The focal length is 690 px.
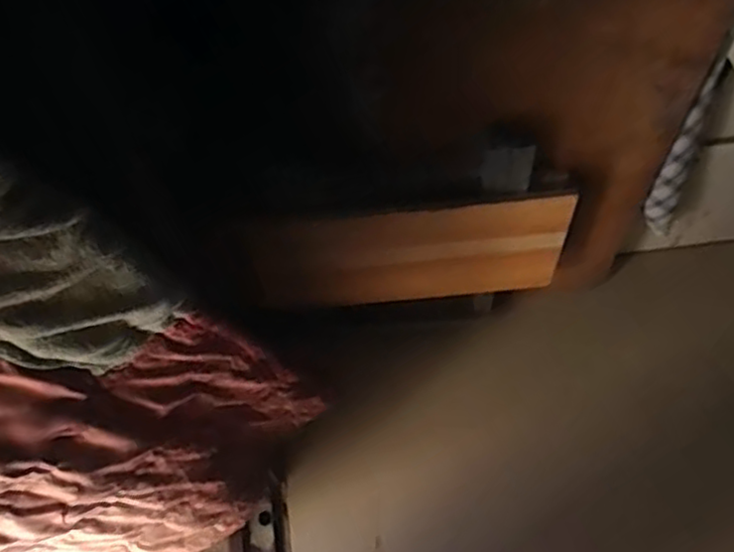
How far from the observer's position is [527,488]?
142.4cm

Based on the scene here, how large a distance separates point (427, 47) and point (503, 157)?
9.61 inches

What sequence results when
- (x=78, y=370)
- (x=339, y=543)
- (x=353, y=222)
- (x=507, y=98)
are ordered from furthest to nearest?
(x=339, y=543), (x=353, y=222), (x=507, y=98), (x=78, y=370)

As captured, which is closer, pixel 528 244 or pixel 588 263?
pixel 528 244

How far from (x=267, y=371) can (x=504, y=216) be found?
559 mm

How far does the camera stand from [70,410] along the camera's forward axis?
2.234 feet

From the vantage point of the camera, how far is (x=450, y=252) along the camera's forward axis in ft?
4.340

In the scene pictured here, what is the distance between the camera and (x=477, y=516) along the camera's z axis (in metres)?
1.403

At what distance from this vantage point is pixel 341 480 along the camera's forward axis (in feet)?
4.783

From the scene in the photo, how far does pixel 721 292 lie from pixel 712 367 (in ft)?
0.628

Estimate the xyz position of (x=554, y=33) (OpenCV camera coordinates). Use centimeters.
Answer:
(27.3, -35.2, 100.9)

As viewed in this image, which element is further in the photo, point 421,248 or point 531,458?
point 531,458

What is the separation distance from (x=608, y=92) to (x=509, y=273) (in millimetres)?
424

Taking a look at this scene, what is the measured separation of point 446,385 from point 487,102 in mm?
669

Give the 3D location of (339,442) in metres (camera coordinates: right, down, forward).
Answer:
(-0.059, 0.358, 1.495)

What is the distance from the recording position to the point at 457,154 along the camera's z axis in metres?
1.165

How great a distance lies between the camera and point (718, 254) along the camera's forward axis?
169.7cm

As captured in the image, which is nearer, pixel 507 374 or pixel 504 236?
pixel 504 236

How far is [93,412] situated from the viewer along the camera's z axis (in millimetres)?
712

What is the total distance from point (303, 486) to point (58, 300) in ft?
3.294

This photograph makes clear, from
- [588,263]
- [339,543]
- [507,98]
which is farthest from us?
[588,263]

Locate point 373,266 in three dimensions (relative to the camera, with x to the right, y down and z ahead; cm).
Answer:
(1.2, -1.8, 132.5)

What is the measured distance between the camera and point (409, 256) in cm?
131.7
